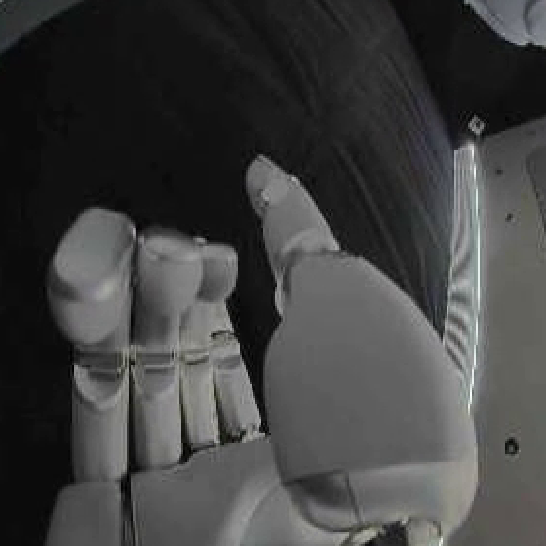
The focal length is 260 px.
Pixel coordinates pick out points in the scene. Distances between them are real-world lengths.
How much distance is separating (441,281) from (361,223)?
94.8 centimetres

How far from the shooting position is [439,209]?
1.649 m

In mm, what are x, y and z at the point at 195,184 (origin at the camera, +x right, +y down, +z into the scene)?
(-173, -162, 569)

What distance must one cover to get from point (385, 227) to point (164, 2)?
1.036 m

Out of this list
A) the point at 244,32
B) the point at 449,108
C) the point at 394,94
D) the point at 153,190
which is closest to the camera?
the point at 153,190

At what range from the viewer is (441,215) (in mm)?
1663

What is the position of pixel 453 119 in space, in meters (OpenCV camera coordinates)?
(1.819, -1.246, 2.143)

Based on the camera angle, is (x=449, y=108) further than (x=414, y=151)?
Yes

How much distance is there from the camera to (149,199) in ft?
1.639

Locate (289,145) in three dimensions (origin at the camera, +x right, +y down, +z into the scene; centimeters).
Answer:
(5.2, -31.2, 76.9)

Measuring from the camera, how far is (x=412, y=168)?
1382 millimetres

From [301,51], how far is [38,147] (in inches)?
35.25

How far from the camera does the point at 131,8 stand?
49.0cm

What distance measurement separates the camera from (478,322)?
1.345 m

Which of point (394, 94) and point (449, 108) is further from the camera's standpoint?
point (449, 108)

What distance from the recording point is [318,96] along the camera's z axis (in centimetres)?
89.7

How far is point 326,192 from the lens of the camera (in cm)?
85.1

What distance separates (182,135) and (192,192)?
4.52 inches

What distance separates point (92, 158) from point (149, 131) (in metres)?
0.134

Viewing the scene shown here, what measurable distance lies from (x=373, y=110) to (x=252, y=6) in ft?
2.322

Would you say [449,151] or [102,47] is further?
[449,151]

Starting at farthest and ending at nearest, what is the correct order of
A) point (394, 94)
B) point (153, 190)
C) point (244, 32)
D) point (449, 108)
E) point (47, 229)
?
point (449, 108) > point (394, 94) > point (244, 32) > point (153, 190) > point (47, 229)

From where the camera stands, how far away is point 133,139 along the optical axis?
1.600 feet
